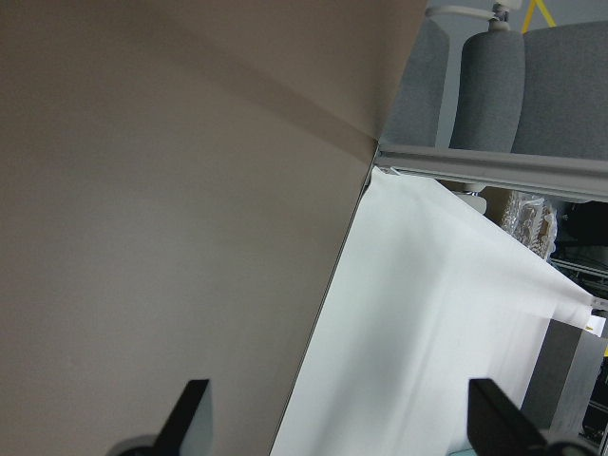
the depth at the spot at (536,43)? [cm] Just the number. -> 111.6
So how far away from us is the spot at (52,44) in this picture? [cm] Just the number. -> 32.1
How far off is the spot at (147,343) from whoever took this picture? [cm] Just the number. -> 38.4
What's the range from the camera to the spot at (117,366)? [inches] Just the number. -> 14.5
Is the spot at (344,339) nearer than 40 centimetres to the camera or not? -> no
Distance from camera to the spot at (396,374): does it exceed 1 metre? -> no
